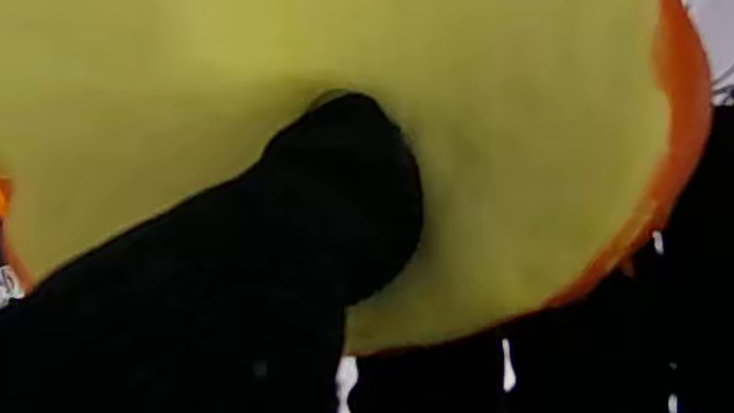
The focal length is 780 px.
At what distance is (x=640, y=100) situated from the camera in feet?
0.32

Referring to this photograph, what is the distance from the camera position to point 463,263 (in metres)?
0.11

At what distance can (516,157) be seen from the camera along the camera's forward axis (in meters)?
0.11

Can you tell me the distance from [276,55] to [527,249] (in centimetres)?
4.6

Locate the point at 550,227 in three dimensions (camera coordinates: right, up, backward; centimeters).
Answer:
(2.6, -0.3, -10.7)

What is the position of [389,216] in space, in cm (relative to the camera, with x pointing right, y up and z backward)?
(0.3, -0.1, -10.8)

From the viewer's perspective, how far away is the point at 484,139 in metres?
0.11

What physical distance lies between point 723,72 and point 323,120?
69.8 cm

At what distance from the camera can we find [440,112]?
0.361ft

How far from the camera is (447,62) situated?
0.11 meters

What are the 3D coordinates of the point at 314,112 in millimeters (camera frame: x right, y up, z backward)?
(-7, 14, -114)

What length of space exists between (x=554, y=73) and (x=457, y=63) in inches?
0.54

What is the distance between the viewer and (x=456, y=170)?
0.366 ft

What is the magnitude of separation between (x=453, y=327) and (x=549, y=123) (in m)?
0.03

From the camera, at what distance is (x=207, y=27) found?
0.12 meters

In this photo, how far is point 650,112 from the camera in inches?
3.86

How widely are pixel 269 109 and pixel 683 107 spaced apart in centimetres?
5.9
